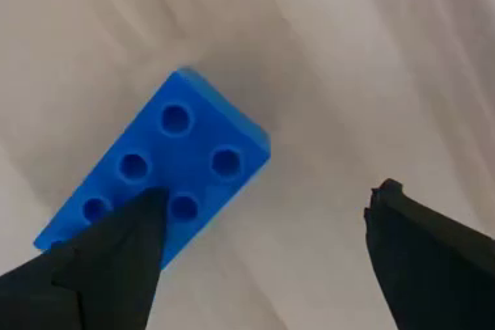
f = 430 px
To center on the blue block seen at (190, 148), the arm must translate left.
